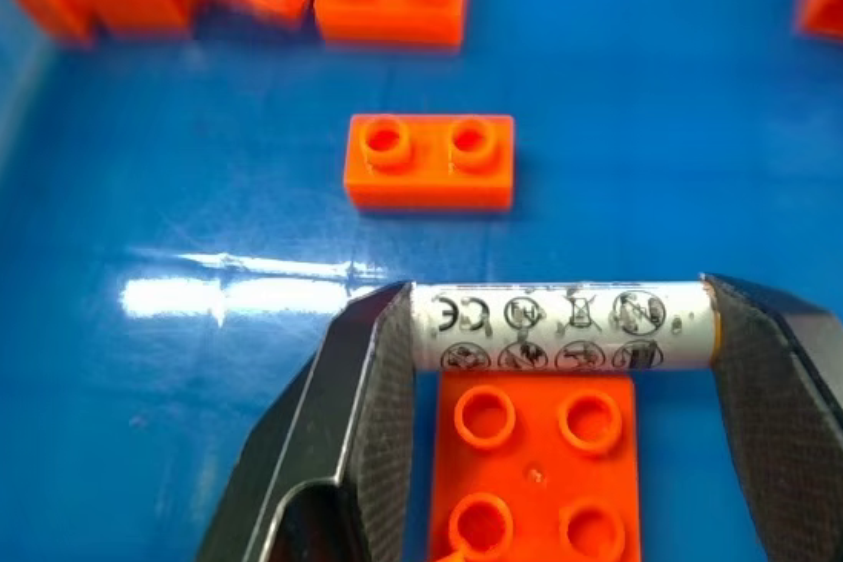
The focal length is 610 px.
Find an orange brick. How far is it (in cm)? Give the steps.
Position in the image: (409, 161)
Opposite edges: (346, 162), (513, 162)
Span in pixels = 513 - 346 = 167 px
True span ≈ 3.4 cm
Depth = focal length · true span / span in pixels = 610 · 3.4 / 167 = 12.4 cm
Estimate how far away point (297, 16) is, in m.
0.147
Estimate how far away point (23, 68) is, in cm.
14.1
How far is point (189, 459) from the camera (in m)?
0.111
